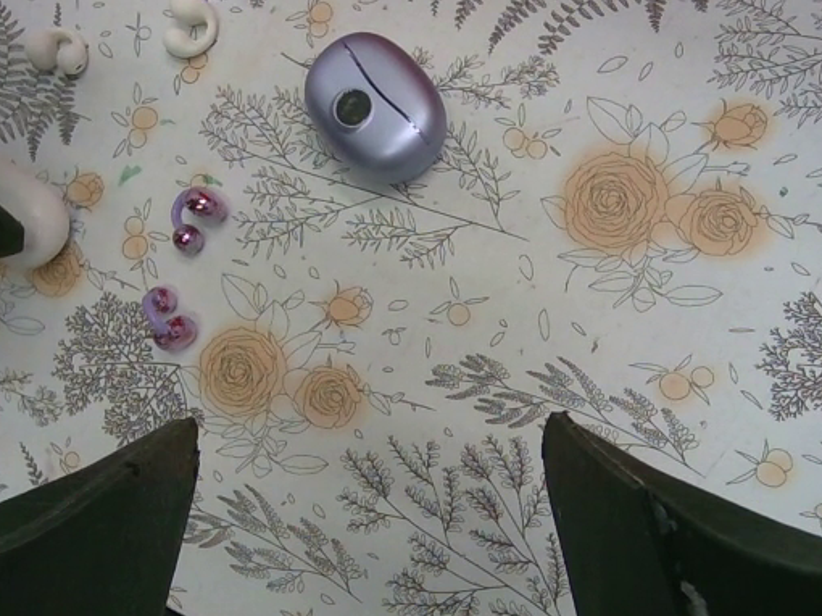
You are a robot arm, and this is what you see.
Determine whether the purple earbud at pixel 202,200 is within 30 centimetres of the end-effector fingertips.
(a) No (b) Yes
b
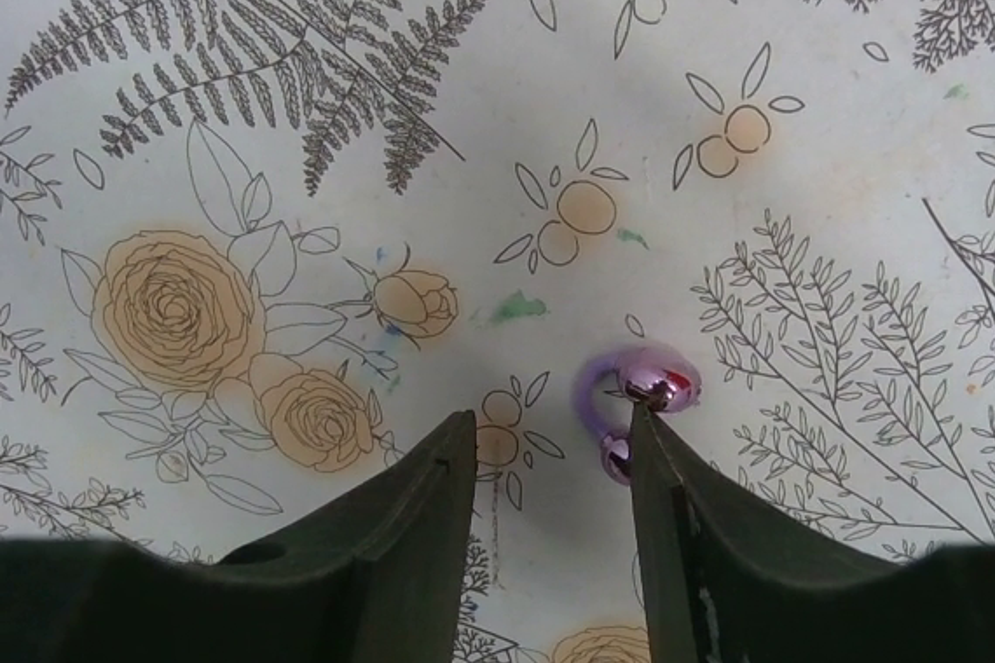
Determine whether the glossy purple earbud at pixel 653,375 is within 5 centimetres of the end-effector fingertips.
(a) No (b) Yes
b
